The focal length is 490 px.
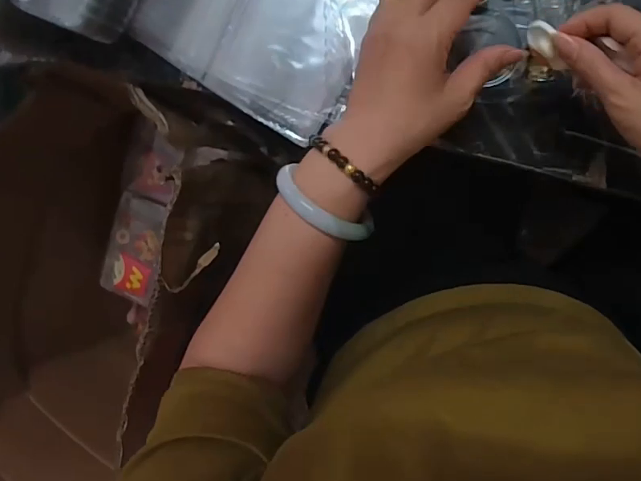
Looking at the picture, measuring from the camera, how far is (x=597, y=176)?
1.090 feet

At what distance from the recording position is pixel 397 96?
0.272 m

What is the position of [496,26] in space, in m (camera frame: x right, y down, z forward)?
(0.132, -0.168, 0.339)

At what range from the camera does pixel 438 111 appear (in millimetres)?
277

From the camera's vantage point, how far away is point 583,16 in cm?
23.9

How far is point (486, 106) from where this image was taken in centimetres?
35.0

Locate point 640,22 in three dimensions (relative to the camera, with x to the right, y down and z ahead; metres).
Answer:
(0.172, -0.121, 0.209)

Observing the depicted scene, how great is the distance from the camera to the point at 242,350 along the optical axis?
323mm

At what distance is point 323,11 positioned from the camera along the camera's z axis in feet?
1.223

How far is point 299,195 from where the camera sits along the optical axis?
304mm

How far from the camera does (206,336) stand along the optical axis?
1.102ft

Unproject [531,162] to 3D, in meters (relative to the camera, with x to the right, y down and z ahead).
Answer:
(0.159, -0.059, 0.347)
